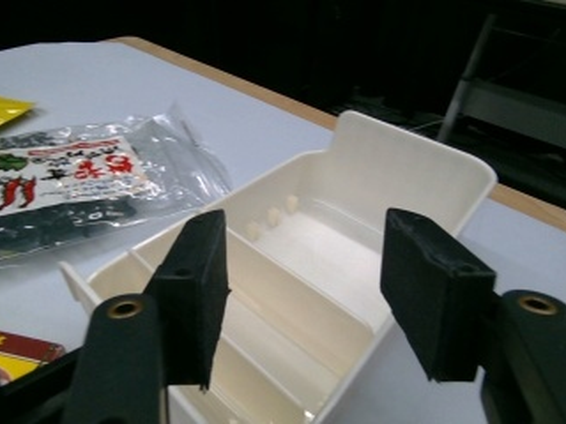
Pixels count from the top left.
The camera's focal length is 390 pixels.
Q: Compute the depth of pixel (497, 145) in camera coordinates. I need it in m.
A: About 1.957 m.
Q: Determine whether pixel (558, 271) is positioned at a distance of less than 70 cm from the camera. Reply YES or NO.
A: YES.
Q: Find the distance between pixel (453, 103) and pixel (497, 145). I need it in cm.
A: About 53.3 cm.
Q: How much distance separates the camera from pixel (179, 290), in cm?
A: About 7.0 cm.
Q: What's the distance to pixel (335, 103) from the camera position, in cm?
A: About 210.4 cm.
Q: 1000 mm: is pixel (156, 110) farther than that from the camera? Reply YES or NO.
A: NO.
